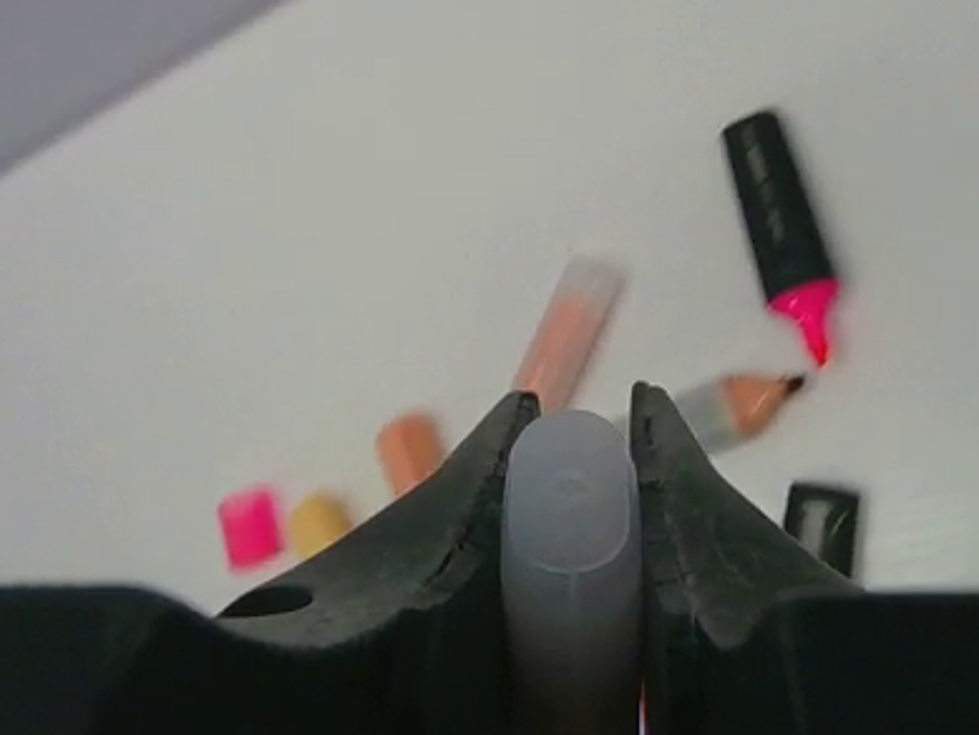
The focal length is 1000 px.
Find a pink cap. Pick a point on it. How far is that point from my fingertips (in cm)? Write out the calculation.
Where the fingertips would meet: pixel (585, 414), depth ≈ 14.9 cm
Pink cap: pixel (250, 517), depth ≈ 45.1 cm
Forward = object depth - fingertip depth = 45.1 - 14.9 = 30.2 cm
Right of the fingertips ≈ -16.3 cm
Down from the fingertips ≈ 8.6 cm
Straight-line distance = sqrt(forward^2 + right^2 + down^2) = sqrt(30.2^2 + (-16.3)^2 + 8.6^2) = 35.4 cm
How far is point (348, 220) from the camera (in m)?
0.475
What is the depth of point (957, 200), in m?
0.340
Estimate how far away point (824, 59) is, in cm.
37.6
